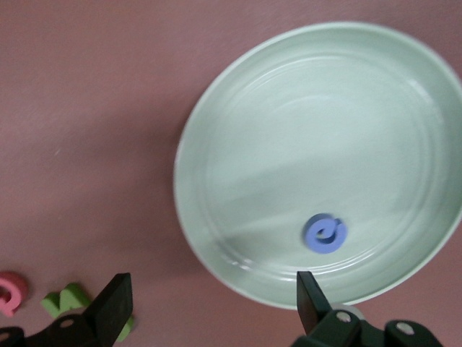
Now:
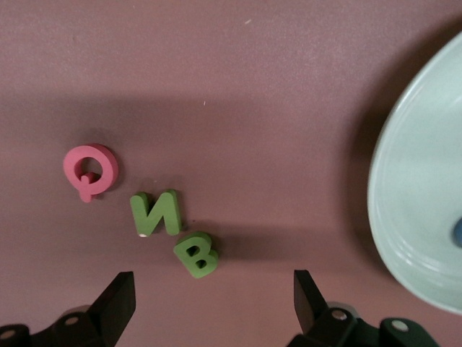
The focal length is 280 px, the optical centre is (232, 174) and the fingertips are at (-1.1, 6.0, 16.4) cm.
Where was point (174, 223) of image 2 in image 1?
[81, 307]
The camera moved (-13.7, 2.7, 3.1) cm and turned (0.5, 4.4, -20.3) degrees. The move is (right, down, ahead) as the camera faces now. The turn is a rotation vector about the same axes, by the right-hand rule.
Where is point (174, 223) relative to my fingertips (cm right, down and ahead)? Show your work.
Match in image 1: (81, 307)
Lens distortion: small
Without the rotation = (81, 307) rotated by (-0.5, -4.4, 20.3) degrees = (12, 249)
Disparity in x = 12 - 174 = -162 px
Pixels from centre = 12 - 232 = -220 px
Depth = (focal length * move right - pixels from centre * move ahead) / disparity = (280 * (-13.7) - (-220) * 3.1) / (-162) = (-3836 - (-682)) / (-162) = -3154 / (-162) = 19.5 cm
Right of the camera = (x - centre x) * depth / focal length = (174 - 232) * 19.5 / 280 = -4.0 cm
Down from the camera = (y - centre y) * depth / focal length = (223 - 174) * 19.5 / 280 = 3.4 cm
Offset = (right, down, depth) - fingertips = (-4.0, 3.4, 19.5) - (-1.1, 6.0, 16.4) = (-2.9, -2.6, 3.1) cm
If I closed now, would that point be between the fingertips? no
